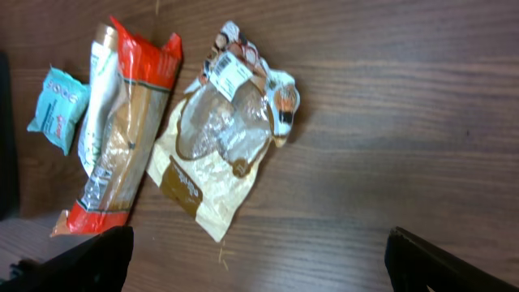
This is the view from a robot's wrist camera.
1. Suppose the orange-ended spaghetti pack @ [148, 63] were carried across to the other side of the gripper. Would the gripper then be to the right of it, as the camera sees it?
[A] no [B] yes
[A] no
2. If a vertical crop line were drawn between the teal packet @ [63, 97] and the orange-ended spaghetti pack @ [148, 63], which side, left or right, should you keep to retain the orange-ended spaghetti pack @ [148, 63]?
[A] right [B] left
[A] right
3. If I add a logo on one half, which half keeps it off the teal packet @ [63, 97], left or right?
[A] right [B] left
[A] right
